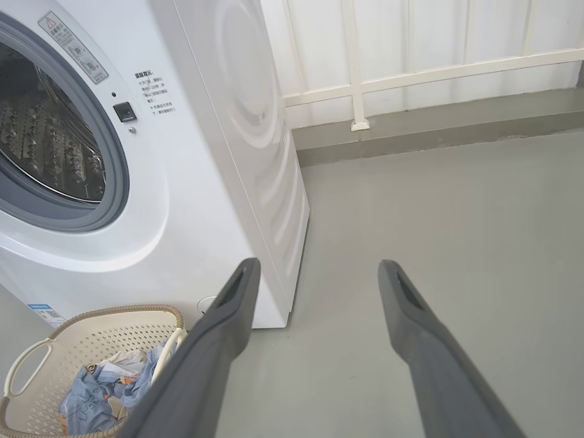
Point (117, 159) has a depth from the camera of 16 inches.
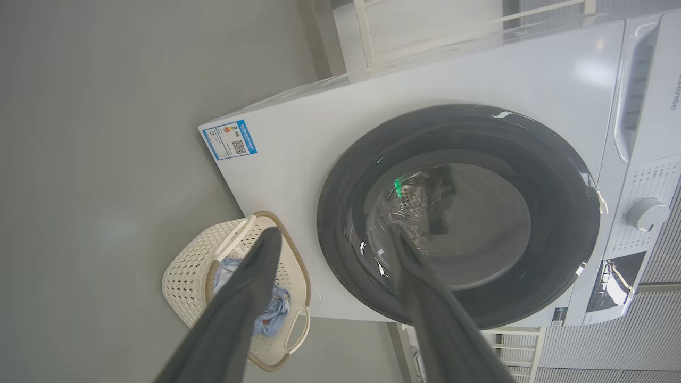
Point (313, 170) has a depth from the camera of 19 inches.
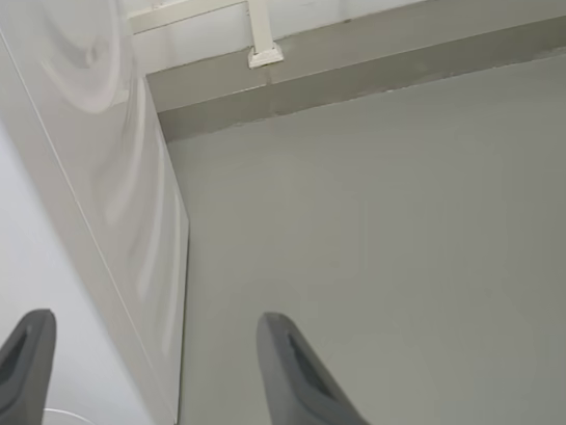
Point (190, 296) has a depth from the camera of 27 inches.
